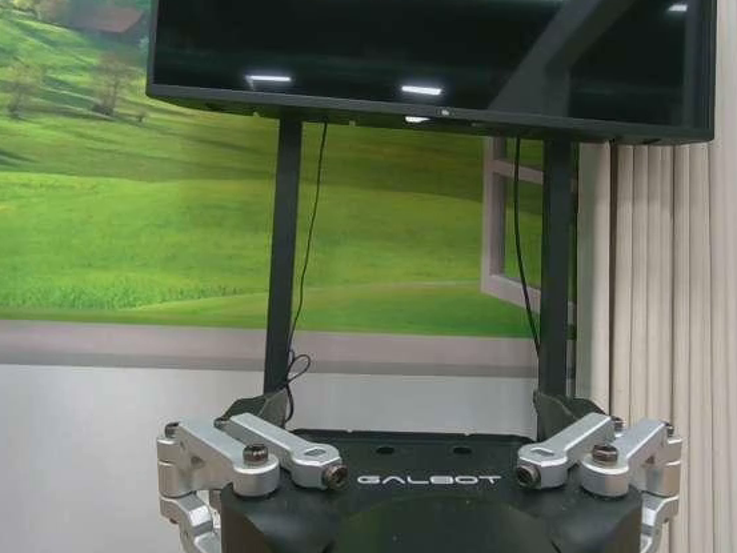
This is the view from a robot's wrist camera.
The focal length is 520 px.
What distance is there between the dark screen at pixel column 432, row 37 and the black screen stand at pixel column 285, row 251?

The distance from the dark screen at pixel column 432, row 37 to the black screen stand at pixel column 285, row 251 is 436mm.

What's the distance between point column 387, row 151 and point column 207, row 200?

The straight-line distance between point column 387, row 151 and point column 207, row 200 is 378mm.

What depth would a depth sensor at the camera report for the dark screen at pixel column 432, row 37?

The dark screen at pixel column 432, row 37 sits 856mm from the camera.

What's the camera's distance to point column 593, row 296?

The distance between the lens and point column 593, row 296 is 981mm.

